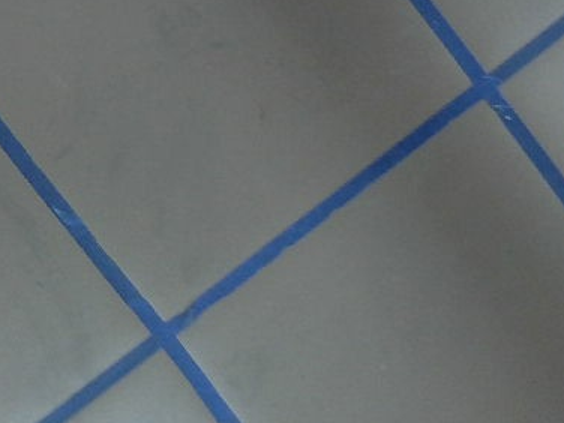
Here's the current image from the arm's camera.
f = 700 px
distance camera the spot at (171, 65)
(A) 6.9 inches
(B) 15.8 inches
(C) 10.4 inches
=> B
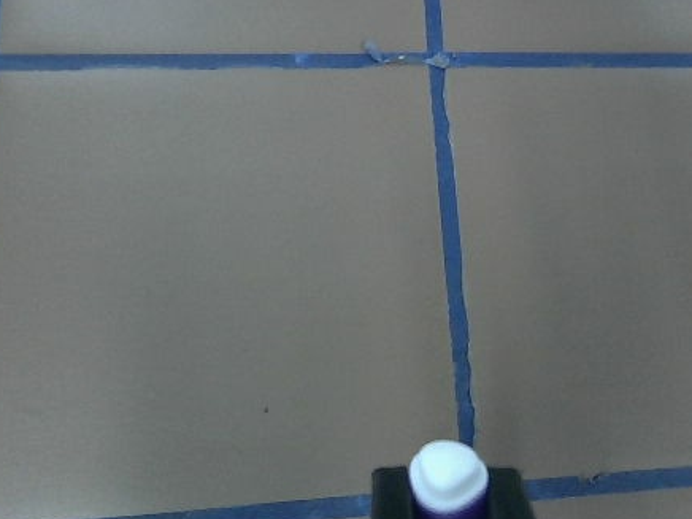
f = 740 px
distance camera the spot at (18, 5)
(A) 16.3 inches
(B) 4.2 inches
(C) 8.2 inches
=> A
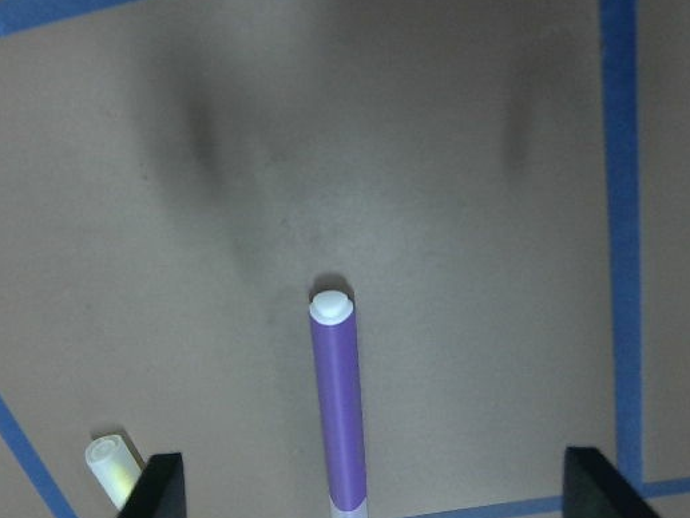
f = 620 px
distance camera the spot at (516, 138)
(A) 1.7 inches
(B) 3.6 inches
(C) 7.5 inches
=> C
